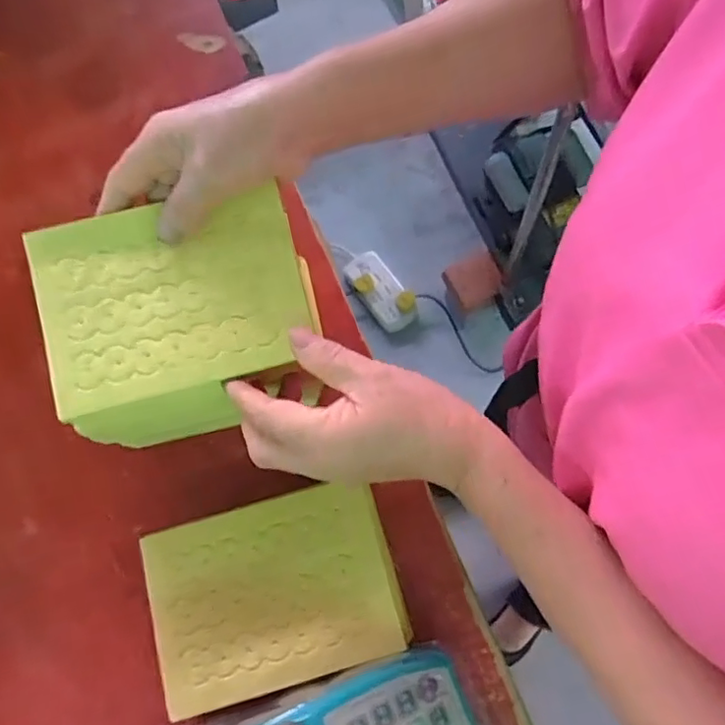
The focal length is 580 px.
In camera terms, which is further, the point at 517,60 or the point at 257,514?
the point at 257,514

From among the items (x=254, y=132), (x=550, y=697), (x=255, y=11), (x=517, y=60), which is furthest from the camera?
(x=255, y=11)

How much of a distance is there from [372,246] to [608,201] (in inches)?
45.67

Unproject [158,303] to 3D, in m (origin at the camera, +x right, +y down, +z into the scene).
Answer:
(-0.125, -0.036, 0.356)

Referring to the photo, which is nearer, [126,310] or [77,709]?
[126,310]

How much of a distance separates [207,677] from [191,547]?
0.082 metres

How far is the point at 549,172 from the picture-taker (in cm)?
83.2

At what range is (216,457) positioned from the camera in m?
0.447

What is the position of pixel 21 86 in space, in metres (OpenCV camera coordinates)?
(-0.312, -0.253, 0.530)

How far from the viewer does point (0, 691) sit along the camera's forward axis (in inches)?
16.19

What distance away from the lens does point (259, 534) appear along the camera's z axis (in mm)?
401

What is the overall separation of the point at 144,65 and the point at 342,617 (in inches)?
19.70

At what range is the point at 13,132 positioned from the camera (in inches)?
20.15

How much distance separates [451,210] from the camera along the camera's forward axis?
1481 millimetres

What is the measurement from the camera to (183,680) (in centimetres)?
37.6

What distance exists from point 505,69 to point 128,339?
28.7 centimetres

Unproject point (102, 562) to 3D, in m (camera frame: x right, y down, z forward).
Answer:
(-0.194, 0.149, 0.434)

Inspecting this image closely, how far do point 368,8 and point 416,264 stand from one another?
909 millimetres

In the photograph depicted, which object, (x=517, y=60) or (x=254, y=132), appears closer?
(x=254, y=132)

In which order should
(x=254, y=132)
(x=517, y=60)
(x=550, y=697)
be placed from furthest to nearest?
(x=550, y=697) > (x=517, y=60) > (x=254, y=132)

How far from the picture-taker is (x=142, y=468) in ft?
1.459

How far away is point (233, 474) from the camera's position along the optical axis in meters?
0.444

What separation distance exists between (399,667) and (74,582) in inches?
9.83
